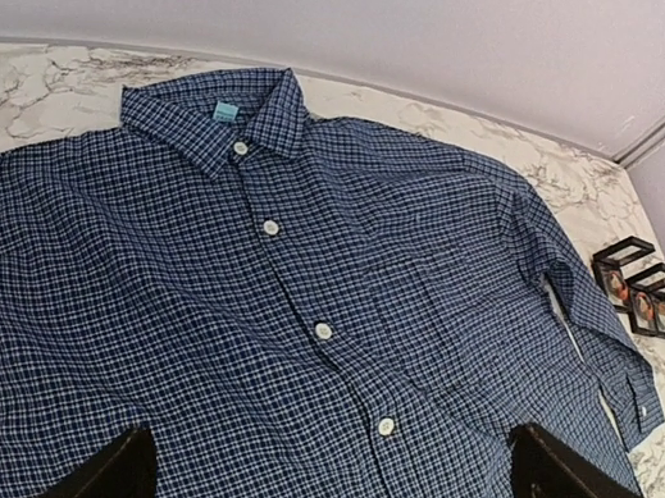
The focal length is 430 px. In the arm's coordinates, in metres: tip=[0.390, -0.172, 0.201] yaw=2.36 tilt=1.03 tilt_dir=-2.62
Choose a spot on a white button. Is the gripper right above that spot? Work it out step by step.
White button: at (324, 332)
Where the gripper would land: (218, 457)
Error right in the picture ≈ 0.070 m
Error up in the picture ≈ 0.092 m
Picture right, in the arm's axes = (cos(yaw), sin(yaw)) = (cos(2.36), sin(2.36)) = (-0.710, 0.704)
Picture up, in the arm's axes = (-sin(yaw), cos(yaw)) = (-0.704, -0.710)
Move = error right * picture right + error up * picture up = 0.070 * (-0.710, 0.704) + 0.092 * (-0.704, -0.710) = (-0.114, -0.016) m
Goal = tip + move = (0.390, -0.172) + (-0.114, -0.016) = (0.276, -0.188) m
Length of the move = sqrt((-0.114)^2 + (-0.016)^2) = 0.115 m
Lined up (within 0.02 m)? 0.115 >= 0.02, so no
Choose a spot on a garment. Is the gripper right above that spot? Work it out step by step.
Garment: at (296, 293)
Where the gripper would land: (218, 457)
Error right in the picture ≈ 0.049 m
Error up in the picture ≈ 0.120 m
Picture right, in the arm's axes = (cos(yaw), sin(yaw)) = (cos(2.36), sin(2.36)) = (-0.710, 0.704)
Picture up, in the arm's axes = (-sin(yaw), cos(yaw)) = (-0.704, -0.710)
Move = error right * picture right + error up * picture up = 0.049 * (-0.710, 0.704) + 0.120 * (-0.704, -0.710) = (-0.119, -0.051) m
Goal = tip + move = (0.390, -0.172) + (-0.119, -0.051) = (0.271, -0.223) m
Length of the move = sqrt((-0.119)^2 + (-0.051)^2) = 0.129 m
Lined up (within 0.02 m)? 0.129 >= 0.02, so no
